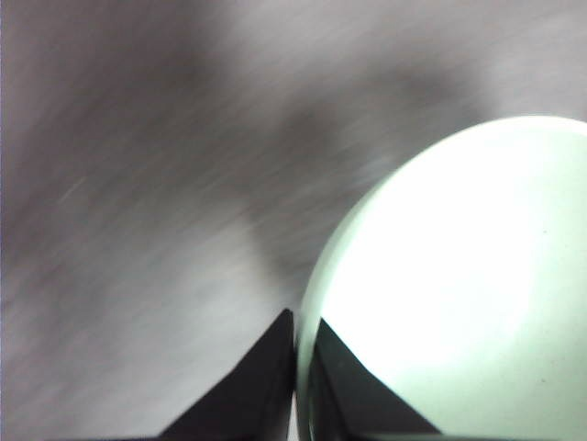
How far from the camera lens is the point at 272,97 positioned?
6.78 inches

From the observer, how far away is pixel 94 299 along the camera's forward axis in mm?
155

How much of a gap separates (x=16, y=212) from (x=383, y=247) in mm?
126

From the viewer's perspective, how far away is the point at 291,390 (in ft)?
0.343

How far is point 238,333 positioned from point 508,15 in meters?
0.202

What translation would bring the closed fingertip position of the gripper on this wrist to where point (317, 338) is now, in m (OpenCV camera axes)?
(0.003, -0.001, -0.023)

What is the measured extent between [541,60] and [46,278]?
0.824ft

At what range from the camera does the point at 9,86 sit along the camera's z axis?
0.141 m

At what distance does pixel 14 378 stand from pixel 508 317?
180 millimetres

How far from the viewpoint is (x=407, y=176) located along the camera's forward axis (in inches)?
3.96

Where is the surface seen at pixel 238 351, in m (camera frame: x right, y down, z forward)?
(-0.026, 0.055, 0.175)

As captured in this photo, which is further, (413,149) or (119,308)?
(413,149)

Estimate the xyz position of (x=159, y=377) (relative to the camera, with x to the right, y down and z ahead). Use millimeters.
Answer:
(-56, 62, 165)

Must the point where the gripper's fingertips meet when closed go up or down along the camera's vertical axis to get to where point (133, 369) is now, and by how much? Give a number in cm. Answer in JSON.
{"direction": "down", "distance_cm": 2.8}

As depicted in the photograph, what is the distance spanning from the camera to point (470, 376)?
150mm

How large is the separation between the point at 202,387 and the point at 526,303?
5.12 inches

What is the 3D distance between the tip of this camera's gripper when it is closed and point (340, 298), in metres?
0.017

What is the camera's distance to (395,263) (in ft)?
0.468

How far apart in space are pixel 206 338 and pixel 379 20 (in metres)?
0.156

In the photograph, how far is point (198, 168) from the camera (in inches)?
6.47

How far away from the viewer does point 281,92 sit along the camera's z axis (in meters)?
0.173

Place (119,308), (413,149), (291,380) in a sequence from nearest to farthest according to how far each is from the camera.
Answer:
(291,380) → (119,308) → (413,149)

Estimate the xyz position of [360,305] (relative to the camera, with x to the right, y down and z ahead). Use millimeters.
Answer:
(20, 28, 138)

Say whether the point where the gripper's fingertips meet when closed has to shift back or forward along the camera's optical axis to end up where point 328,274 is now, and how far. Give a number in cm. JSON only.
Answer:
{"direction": "back", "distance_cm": 2.6}

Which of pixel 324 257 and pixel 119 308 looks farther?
pixel 119 308

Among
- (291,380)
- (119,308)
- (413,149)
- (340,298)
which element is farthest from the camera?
(413,149)

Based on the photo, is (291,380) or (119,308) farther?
(119,308)
